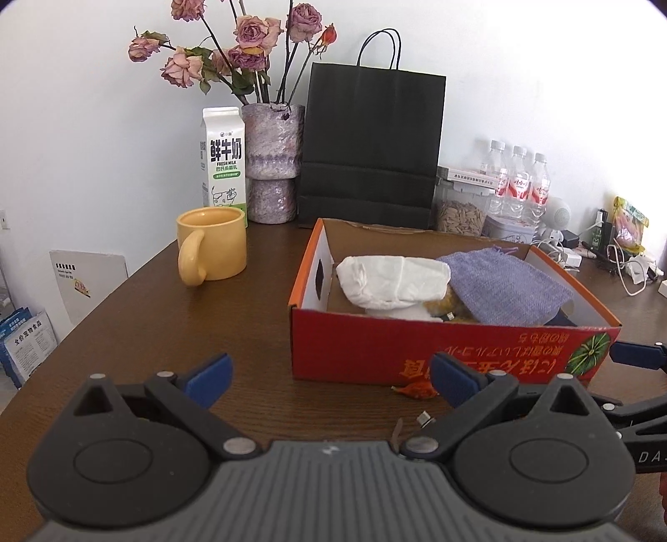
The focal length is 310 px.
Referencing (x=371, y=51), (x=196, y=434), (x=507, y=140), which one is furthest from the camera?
(x=507, y=140)

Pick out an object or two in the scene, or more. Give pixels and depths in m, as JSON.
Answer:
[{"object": "purple woven pouch", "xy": [505, 284], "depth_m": 0.275}, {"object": "red cardboard box", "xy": [417, 350], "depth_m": 0.221}, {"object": "yellow mug", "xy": [212, 246], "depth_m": 0.361}, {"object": "orange wrapper", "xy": [417, 391], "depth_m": 0.229}]

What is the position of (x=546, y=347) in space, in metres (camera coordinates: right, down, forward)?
(0.185, 0.060, 0.216)

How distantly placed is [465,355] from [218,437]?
20.8cm

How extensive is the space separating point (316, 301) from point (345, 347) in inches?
2.88

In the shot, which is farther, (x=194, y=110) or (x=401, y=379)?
(x=194, y=110)

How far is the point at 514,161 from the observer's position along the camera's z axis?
587 millimetres

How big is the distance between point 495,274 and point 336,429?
0.722 feet

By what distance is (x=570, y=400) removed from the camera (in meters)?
0.07

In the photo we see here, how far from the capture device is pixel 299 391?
0.24 meters

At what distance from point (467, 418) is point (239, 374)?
0.22 meters

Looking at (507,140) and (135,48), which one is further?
(507,140)

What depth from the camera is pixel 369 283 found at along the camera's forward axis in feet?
0.93

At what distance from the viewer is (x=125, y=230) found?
74.5cm

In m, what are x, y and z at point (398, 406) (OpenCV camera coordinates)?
(0.052, 0.100, 0.225)

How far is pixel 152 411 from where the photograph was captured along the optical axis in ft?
0.26

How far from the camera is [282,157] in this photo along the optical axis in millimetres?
541

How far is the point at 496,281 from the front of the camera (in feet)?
0.93
